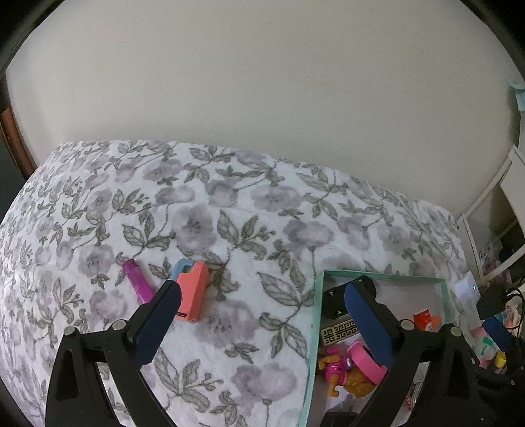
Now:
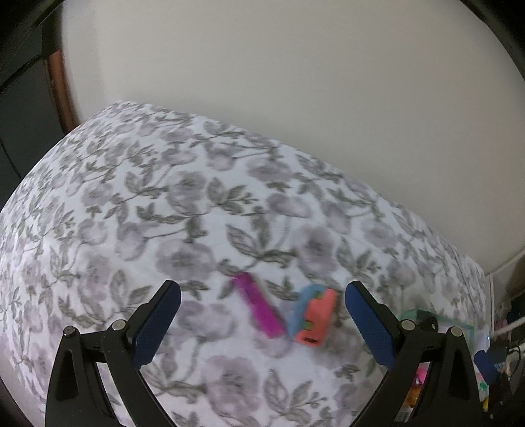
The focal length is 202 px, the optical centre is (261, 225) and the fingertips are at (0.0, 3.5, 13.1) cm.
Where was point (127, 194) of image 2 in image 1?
[62, 221]
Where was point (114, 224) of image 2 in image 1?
[55, 246]
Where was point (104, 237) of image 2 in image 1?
[49, 257]
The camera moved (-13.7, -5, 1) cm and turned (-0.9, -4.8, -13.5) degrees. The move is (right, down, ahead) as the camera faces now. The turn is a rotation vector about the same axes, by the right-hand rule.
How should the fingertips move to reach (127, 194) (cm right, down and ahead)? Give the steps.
In image 1: (62, 221)
Lens distortion: too large to triangulate
Depth by eye ≈ 26.0 cm
Right of the camera ≈ -20.8 cm
Down from the camera ≈ -4.9 cm
Offset = (right, down, depth) - fingertips = (-20.8, -4.9, 26.0) - (0.0, 3.5, 13.1) = (-20.8, -8.4, 12.9) cm
Between the fingers? no
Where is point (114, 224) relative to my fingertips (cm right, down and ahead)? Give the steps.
In image 1: (55, 246)
Lens distortion: too large to triangulate
Depth by eye ≈ 23.1 cm
Right of the camera ≈ -20.8 cm
Down from the camera ≈ -0.2 cm
Offset = (right, down, depth) - fingertips = (-20.8, -0.2, 23.1) - (0.0, 3.5, 13.1) = (-20.8, -3.7, 10.0) cm
Between the fingers? no
